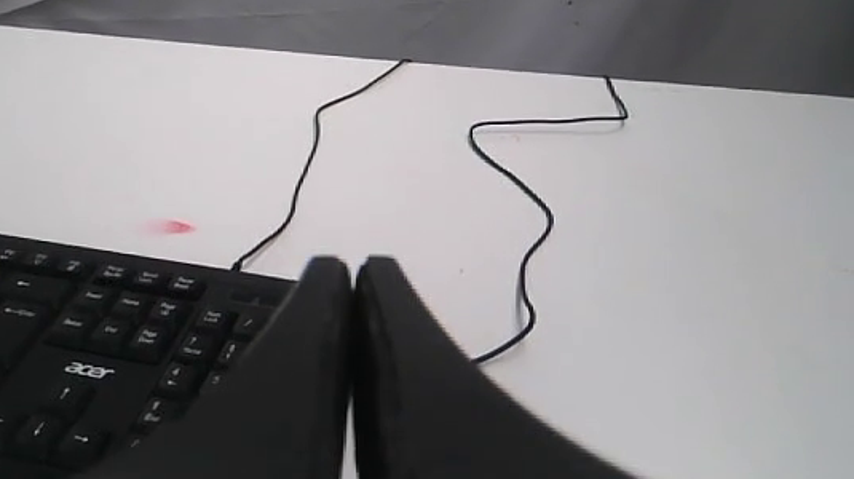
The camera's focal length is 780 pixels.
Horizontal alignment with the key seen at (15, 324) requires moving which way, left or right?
Confirmed: left.

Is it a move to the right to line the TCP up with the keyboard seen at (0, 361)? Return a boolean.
False

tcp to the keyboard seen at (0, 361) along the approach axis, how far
Around 18.6 centimetres to go.

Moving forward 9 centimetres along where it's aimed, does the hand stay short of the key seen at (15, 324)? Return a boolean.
True

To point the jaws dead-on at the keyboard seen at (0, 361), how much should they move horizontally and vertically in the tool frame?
Move the gripper 14.6 centimetres left and 13.8 centimetres down.

